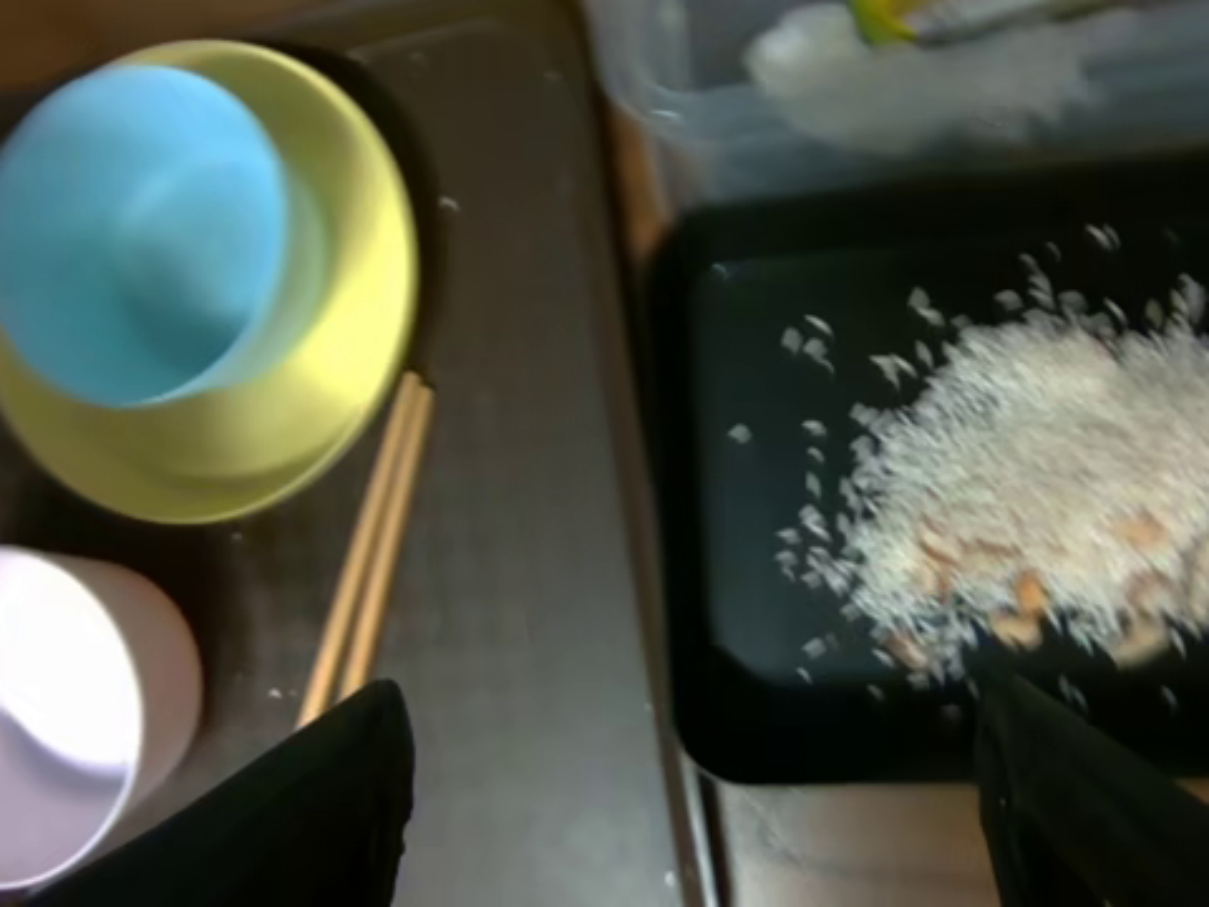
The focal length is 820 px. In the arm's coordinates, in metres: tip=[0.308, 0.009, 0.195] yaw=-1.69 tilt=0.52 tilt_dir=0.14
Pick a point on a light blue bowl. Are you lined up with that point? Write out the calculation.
Light blue bowl: at (134, 202)
Spot straight below the gripper: (759, 585)
Offset right in the image ~ -0.249 m
Offset up in the image ~ 0.146 m
Image right, in the arm's axes = (cos(yaw), sin(yaw)) = (cos(-1.69), sin(-1.69)) = (-0.119, -0.993)
Image up, in the arm's axes = (-sin(yaw), cos(yaw)) = (0.993, -0.119)
Move = offset right * image right + offset up * image up = -0.249 * (-0.119, -0.993) + 0.146 * (0.993, -0.119) = (0.175, 0.230) m
New position = tip + move = (0.308, 0.009) + (0.175, 0.230) = (0.483, 0.239) m
Distance to move = sqrt(0.175**2 + 0.230**2) = 0.289 m
Lined up (within 0.02 m)? 0.289 >= 0.02, so no
